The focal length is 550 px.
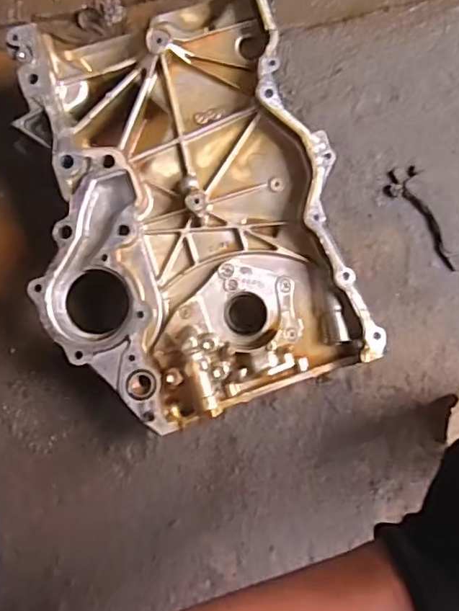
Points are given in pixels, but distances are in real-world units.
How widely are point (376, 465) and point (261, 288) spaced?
0.204 metres

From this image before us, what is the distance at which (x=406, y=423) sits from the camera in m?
0.551

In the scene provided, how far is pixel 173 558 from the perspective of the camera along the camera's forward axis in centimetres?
55.3

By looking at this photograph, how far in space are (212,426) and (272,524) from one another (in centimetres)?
10.5

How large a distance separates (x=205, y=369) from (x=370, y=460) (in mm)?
188

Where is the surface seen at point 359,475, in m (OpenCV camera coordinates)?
(0.125, 0.161, 0.552)

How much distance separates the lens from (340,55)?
0.582m

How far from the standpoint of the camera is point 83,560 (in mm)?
555

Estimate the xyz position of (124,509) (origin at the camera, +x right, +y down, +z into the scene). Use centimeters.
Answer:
(-10.0, 19.2, 55.7)

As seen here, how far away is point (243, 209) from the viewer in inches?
21.09

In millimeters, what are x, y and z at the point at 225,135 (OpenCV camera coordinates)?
(-4, -169, 533)

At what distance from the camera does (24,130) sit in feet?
1.645

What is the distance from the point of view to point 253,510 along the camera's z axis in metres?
0.554

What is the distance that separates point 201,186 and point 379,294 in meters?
0.209

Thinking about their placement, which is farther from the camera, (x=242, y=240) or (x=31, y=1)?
(x=31, y=1)

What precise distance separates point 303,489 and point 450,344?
0.664ft

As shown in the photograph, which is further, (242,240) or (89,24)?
(89,24)

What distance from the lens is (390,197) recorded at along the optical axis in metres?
0.571

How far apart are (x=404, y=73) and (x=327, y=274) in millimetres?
253

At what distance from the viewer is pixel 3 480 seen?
1.859 ft
